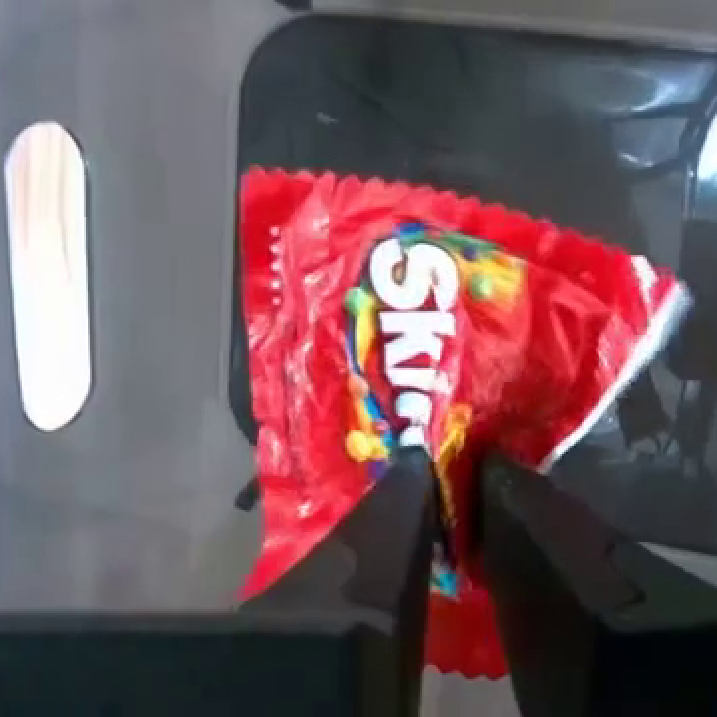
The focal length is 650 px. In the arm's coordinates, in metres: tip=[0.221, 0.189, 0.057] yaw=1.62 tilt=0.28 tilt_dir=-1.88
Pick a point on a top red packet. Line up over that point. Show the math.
Top red packet: at (457, 327)
Going straight down, the gripper lands at: (457, 476)
Gap right in the image ~ 0.001 m
Gap up in the image ~ 0.027 m
Image right, in the arm's axes = (cos(yaw), sin(yaw)) = (cos(1.62), sin(1.62)) = (-0.049, 0.999)
Image up, in the arm's axes = (-sin(yaw), cos(yaw)) = (-0.999, -0.049)
Move = gap right * image right + gap up * image up = 0.001 * (-0.049, 0.999) + 0.027 * (-0.999, -0.049) = (-0.027, 0.000) m
Goal = tip + move = (0.221, 0.189) + (-0.027, 0.000) = (0.194, 0.189) m
Distance to move = sqrt((-0.027)**2 + 0.000**2) = 0.027 m
Lined up to begin with (within 0.02 m)? 0.027 >= 0.02, so no
